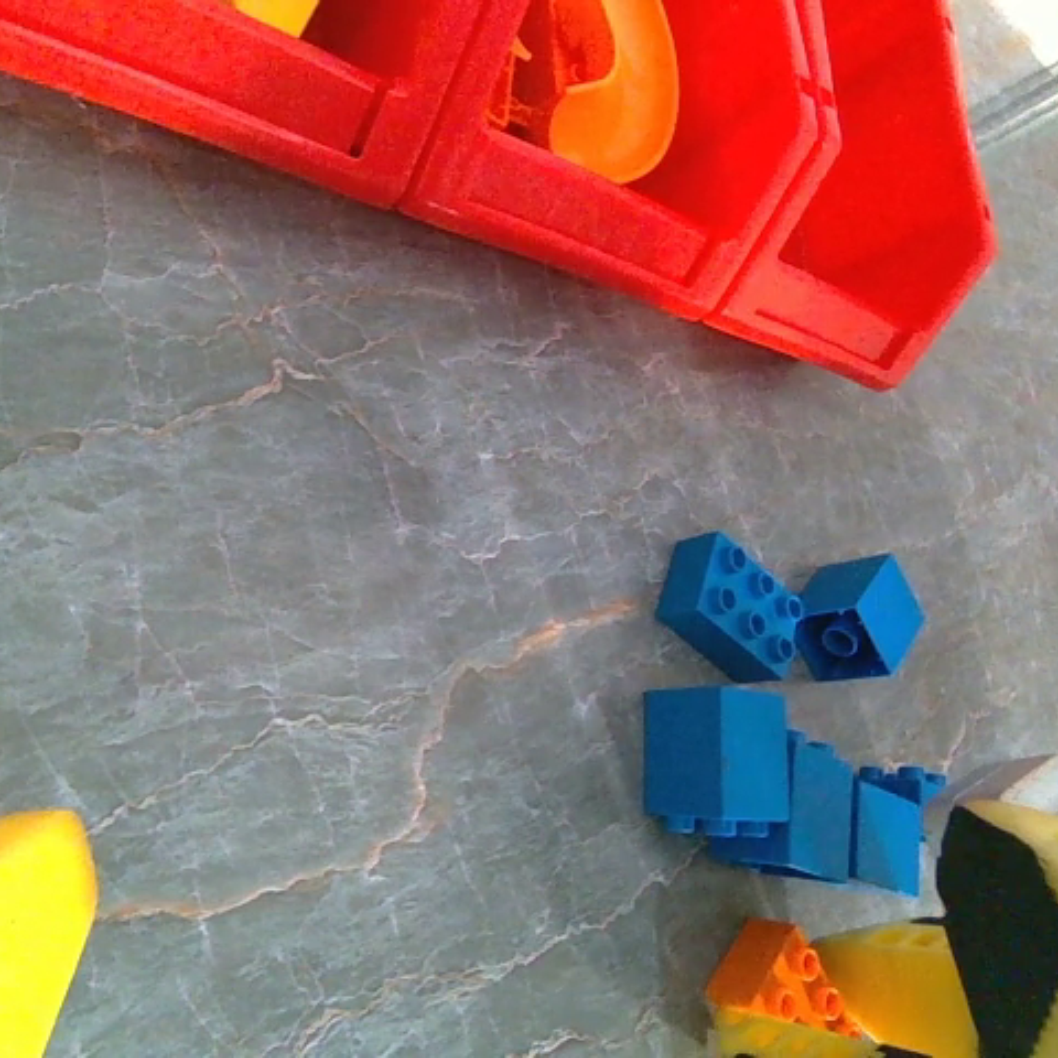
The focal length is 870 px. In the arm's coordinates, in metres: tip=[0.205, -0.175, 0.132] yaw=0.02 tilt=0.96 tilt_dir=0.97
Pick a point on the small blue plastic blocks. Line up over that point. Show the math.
Small blue plastic blocks: at (713, 757)
Spot straight below the gripper: (153, 818)
Offset right in the image ≈ 0.149 m
Offset up in the image ≈ 0.012 m
Image right, in the arm's axes = (cos(yaw), sin(yaw)) = (cos(0.02), sin(0.02)) = (1.000, 0.020)
Image up, in the arm's axes = (-sin(yaw), cos(yaw)) = (-0.020, 1.000)
Move = offset right * image right + offset up * image up = 0.149 * (1.000, 0.020) + 0.012 * (-0.020, 1.000) = (0.149, 0.015) m
Target = tip + move = (0.205, -0.175) + (0.149, 0.015) = (0.354, -0.160) m
Length of the move = sqrt(0.149^2 + 0.015^2) = 0.150 m
Lined up before the move (within 0.02 m)? 0.150 >= 0.02, so no
